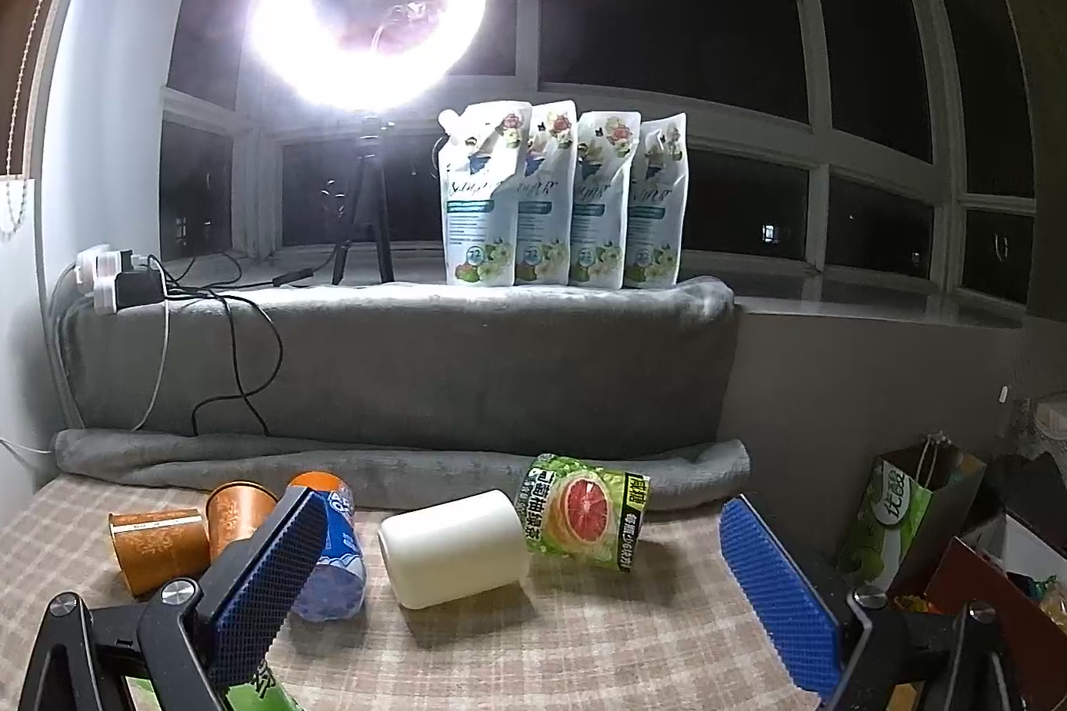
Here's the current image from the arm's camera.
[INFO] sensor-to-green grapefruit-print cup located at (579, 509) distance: 32.8 cm.
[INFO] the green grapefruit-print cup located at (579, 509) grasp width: 9.3 cm.
